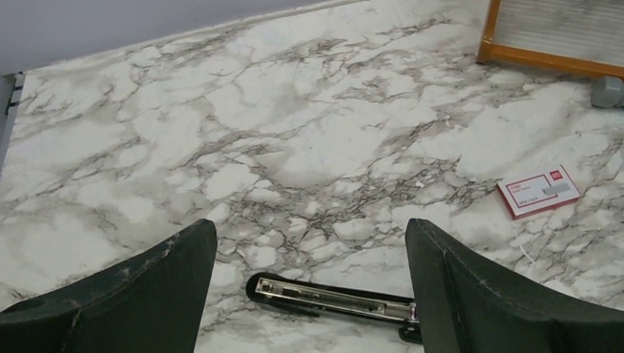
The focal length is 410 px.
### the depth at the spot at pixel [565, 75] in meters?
0.47 meters

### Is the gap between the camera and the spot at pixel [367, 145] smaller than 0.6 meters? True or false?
true

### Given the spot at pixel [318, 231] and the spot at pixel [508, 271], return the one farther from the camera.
the spot at pixel [318, 231]

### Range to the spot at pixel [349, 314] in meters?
0.34 meters

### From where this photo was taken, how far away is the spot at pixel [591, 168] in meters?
0.41 meters

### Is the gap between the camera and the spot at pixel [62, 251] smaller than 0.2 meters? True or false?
false

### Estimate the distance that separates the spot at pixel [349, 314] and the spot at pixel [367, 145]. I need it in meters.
0.19 meters

